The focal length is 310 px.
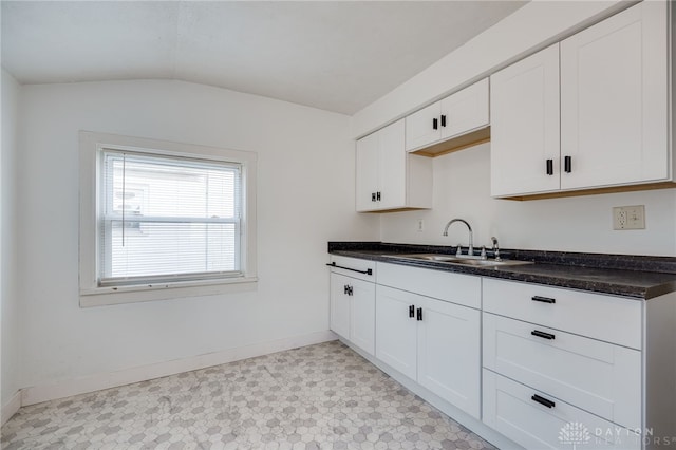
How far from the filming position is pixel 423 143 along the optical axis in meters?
2.43

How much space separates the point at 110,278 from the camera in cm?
228

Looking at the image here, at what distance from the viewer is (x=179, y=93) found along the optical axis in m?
2.49

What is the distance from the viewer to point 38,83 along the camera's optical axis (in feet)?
6.68

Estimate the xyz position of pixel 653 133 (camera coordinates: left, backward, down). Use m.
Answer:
(-1.33, -1.29, -0.39)

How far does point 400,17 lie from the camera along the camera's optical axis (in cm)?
176

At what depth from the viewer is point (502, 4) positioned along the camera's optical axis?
65.4 inches

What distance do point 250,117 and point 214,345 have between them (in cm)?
203

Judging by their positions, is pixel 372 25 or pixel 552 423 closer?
pixel 552 423

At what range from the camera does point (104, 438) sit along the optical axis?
167cm

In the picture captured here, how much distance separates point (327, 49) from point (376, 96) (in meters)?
0.85

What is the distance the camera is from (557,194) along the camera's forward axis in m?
1.80

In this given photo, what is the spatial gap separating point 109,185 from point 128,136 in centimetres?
39

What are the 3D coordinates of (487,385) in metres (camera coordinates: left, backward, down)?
(-0.77, -1.57, 0.82)

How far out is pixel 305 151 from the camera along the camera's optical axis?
9.98 ft

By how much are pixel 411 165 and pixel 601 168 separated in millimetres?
1371

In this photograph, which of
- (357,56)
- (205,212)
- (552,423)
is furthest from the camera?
(205,212)

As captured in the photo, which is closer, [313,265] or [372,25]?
[372,25]

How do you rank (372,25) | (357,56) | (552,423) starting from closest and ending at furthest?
(552,423), (372,25), (357,56)

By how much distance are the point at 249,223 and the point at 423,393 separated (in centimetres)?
191

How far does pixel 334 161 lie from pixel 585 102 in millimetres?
2125

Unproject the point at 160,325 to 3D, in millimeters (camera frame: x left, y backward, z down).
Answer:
(1398, -2396, 792)

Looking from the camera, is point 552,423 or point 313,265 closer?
point 552,423
